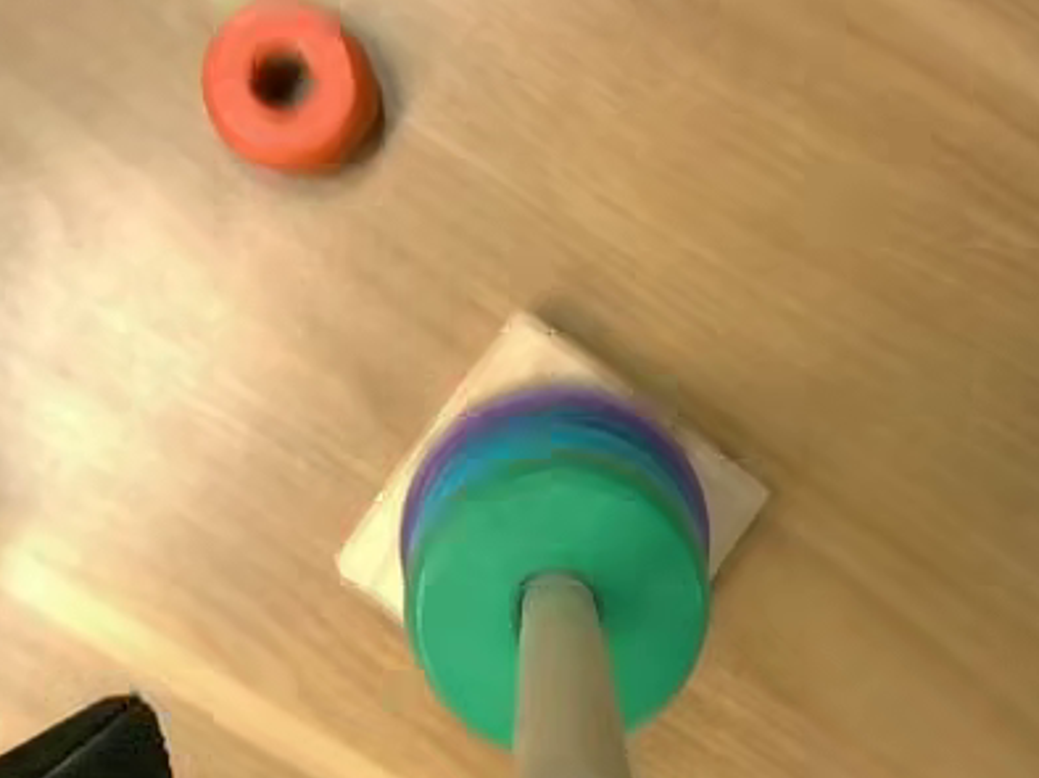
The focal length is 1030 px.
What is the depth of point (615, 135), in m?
0.287
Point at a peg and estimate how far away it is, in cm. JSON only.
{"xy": [565, 692], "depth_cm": 13.6}
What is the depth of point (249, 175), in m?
0.279
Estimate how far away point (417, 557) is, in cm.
19.8
